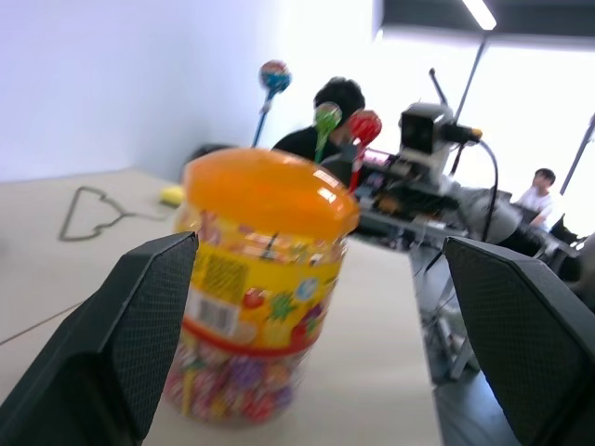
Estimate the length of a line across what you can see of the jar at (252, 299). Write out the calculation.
True size ≈ 22.0 cm
Endpoints: (231, 422), (278, 152)
Apparent size = √((278 - 231)² + (422 - 152)²) = 274 px
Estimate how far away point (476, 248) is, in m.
0.088
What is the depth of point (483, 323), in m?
0.082
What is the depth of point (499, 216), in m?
0.402
